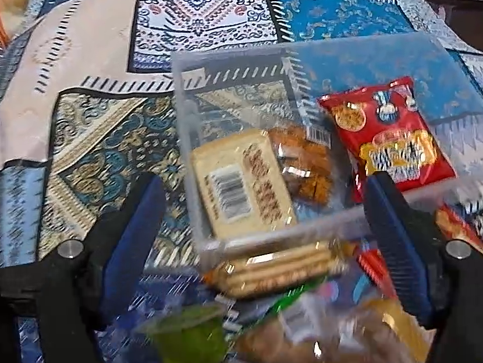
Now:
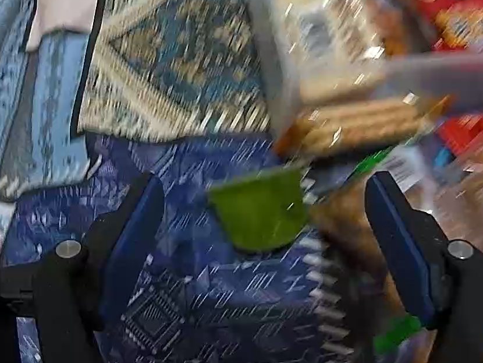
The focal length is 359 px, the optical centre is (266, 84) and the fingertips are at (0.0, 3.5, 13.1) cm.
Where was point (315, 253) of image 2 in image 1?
out of view
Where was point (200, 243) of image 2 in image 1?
[145, 362]
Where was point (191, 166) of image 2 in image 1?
[136, 297]
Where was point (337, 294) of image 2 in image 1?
out of view
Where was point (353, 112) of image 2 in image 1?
[265, 264]
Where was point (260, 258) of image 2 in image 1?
out of view
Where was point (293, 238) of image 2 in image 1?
out of view
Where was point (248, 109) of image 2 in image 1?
[182, 246]
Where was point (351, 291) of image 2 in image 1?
out of view
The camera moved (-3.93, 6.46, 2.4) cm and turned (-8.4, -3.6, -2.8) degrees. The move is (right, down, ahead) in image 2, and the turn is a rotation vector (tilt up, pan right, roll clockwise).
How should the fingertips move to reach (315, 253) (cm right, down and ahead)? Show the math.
Same point in image 1: out of view, so can't triangulate
Estimated depth ≈ 17.4 cm
Right of the camera ≈ 2.6 cm
Down from the camera ≈ 8.9 cm
Offset = (right, down, depth) - fingertips = (2.6, 8.9, 17.4) - (0.0, 3.5, 13.1) = (2.6, 5.4, 4.3) cm
If I closed now, would that point be between the fingertips? no
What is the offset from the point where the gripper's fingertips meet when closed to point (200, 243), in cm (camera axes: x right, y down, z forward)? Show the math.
Same point in image 1: (145, 362)
Lens distortion: too large to triangulate
Estimated depth ≈ 17.8 cm
Right of the camera ≈ -3.6 cm
Down from the camera ≈ 8.6 cm
Offset = (right, down, depth) - fingertips = (-3.6, 8.6, 17.8) - (0.0, 3.5, 13.1) = (-3.6, 5.1, 4.7) cm
If I closed now, would that point be between the fingertips? no
